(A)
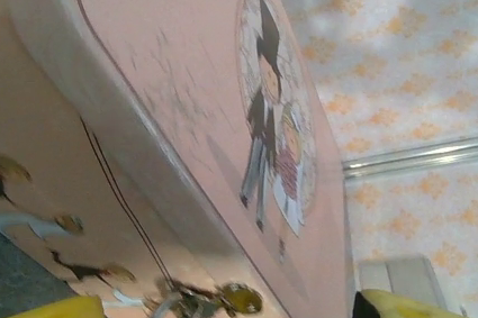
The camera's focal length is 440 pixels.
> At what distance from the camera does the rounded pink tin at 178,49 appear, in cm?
12.4 cm
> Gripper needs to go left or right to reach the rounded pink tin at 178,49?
Left
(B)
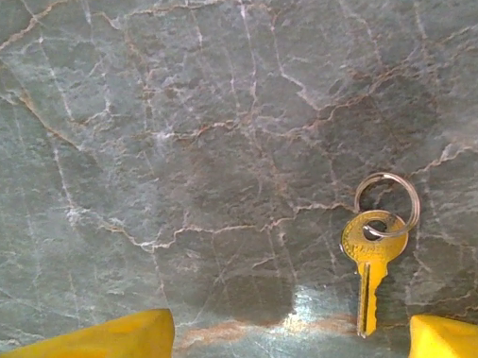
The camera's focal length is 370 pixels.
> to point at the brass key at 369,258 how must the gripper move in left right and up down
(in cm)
1.8 cm right, then 1.9 cm up
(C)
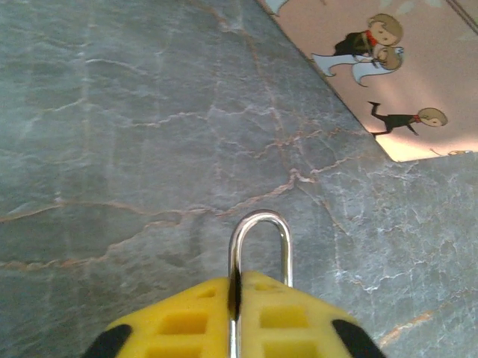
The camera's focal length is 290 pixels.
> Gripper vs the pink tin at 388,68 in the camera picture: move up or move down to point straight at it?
Up
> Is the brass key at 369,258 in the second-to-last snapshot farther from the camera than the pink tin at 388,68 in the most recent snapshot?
Nope
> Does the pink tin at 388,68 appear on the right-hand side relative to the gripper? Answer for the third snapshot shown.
Yep
